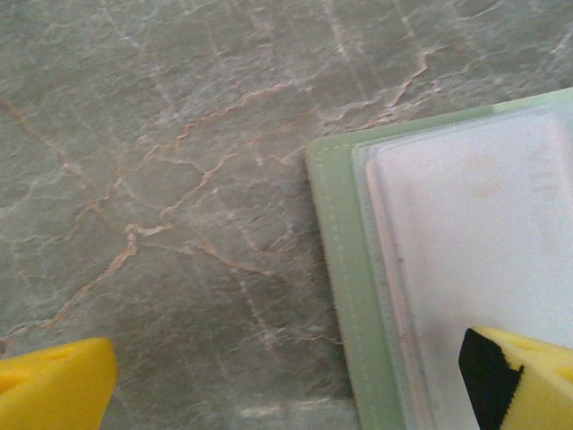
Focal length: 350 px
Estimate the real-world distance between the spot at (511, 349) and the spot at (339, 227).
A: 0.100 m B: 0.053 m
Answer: B
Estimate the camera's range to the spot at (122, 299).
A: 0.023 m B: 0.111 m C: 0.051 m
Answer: B
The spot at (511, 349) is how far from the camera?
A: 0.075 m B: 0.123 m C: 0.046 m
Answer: A
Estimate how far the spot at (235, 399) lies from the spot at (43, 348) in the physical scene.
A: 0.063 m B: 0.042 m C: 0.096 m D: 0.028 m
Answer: A
